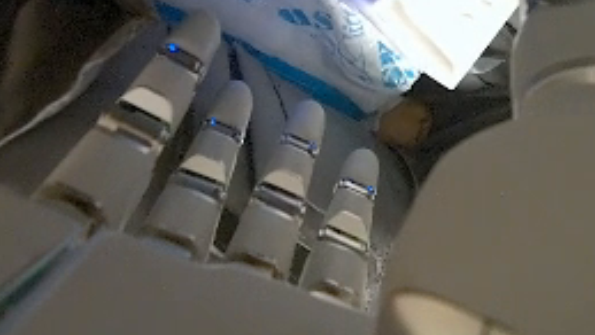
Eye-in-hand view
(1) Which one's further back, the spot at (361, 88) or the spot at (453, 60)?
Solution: The spot at (361, 88)
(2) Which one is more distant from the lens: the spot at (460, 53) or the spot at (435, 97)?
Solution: The spot at (435, 97)
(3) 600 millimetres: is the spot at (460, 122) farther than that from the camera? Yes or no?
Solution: No
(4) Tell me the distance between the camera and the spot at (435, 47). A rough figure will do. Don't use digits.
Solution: One hundred eighty-seven millimetres
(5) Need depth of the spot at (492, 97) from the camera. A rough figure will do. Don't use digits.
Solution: Three hundred eight millimetres
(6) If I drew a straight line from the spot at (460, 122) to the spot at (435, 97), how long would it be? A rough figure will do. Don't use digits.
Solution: Twenty-four millimetres
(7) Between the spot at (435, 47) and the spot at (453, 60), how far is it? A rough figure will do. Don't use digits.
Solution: Eleven millimetres
